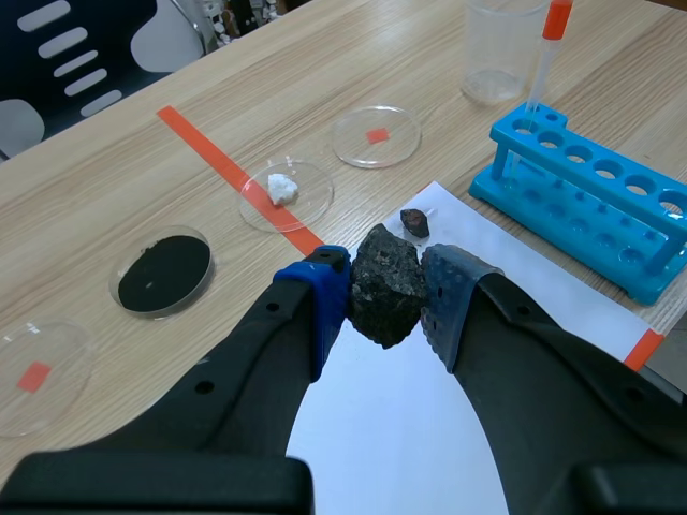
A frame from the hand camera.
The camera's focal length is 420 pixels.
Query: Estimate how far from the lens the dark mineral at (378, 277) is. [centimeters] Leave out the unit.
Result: 11.5
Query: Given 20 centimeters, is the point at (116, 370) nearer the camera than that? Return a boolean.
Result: False
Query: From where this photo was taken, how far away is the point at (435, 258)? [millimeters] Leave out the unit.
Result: 114
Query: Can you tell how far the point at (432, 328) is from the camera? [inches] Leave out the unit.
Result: 4.8
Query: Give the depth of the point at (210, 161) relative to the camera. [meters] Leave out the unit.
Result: 0.443
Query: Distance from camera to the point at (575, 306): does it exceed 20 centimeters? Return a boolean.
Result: True
